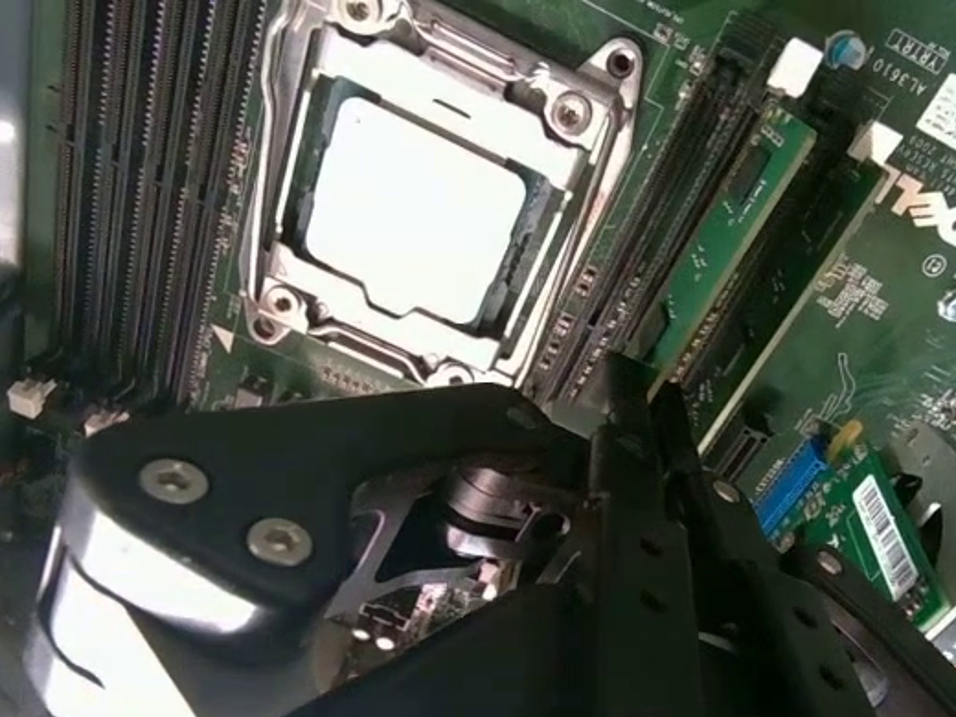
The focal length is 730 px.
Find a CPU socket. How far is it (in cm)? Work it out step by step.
Position in the image: (443, 170)
Opposite edges: (259, 161), (597, 225)
Apparent size = sqrt((597 - 259)**2 + (225 - 161)**2) = 344 px
Actual size ~ 7.8 cm
Distance from the camera = focal length * actual size / apparent size = 730 * 7.8 / 344 = 16.6 cm
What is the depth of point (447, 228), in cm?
16.4
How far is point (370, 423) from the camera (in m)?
0.098
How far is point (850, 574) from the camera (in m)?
0.122
